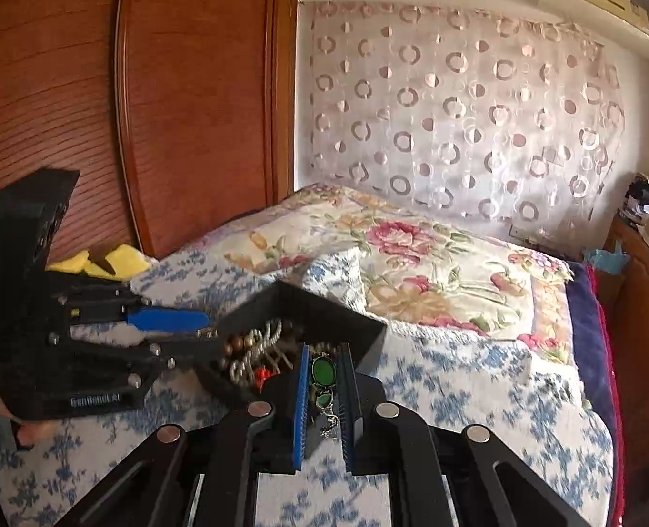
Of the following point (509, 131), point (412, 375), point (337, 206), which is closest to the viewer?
point (412, 375)

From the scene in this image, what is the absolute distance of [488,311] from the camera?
76.8 cm

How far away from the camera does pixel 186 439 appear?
6.3cm

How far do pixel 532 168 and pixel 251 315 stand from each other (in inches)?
77.62

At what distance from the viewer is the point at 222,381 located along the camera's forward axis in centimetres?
19.4

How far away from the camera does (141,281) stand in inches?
15.55

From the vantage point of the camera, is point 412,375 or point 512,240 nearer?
point 412,375

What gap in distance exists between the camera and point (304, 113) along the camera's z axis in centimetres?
212.1

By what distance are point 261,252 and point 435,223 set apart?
0.797 metres

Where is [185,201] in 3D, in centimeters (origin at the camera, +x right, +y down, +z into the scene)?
(-51.9, -23.9, 99.8)

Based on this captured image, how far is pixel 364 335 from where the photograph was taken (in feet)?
0.859

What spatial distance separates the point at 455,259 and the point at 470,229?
3.436 ft

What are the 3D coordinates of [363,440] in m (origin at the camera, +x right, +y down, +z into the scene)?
(0.011, 0.049, 0.071)

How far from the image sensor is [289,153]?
7.391 ft

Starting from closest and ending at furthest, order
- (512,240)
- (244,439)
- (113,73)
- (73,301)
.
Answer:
(244,439), (73,301), (113,73), (512,240)

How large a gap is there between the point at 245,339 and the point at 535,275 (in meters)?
1.133

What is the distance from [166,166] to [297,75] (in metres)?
1.641

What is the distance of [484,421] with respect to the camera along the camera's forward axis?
0.698ft

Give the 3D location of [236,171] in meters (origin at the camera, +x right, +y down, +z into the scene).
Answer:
(-0.377, -0.400, 1.189)

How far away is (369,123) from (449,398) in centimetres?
204.5

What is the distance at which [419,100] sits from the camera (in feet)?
5.486

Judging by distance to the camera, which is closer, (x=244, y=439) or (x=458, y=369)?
(x=244, y=439)

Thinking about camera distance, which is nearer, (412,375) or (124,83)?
(412,375)
